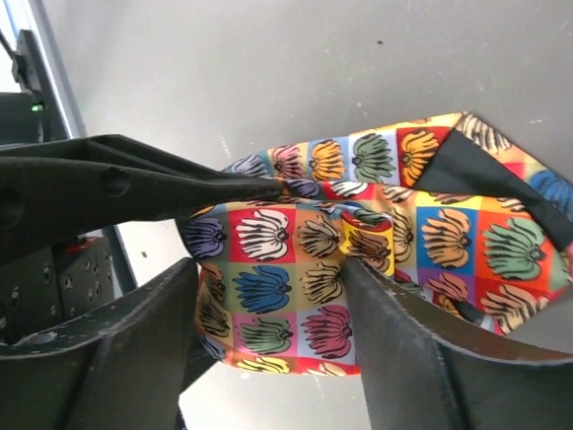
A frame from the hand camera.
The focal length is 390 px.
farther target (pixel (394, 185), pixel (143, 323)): pixel (394, 185)
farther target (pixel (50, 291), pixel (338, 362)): pixel (50, 291)
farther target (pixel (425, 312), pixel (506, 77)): pixel (506, 77)
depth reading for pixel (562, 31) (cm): 10.5
